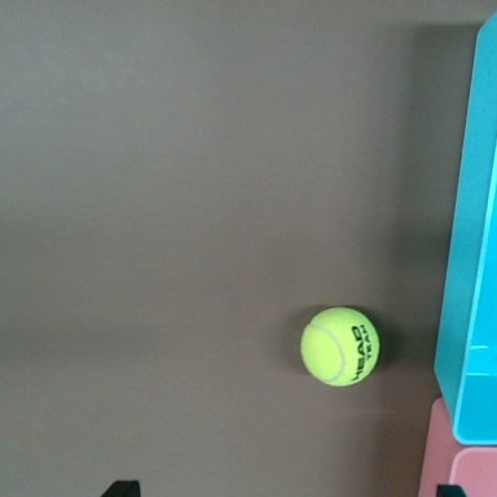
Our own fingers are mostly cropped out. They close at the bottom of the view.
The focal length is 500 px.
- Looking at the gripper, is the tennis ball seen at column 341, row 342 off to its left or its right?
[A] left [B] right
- [B]
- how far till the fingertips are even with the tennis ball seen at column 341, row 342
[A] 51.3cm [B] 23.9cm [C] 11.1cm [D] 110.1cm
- [B]
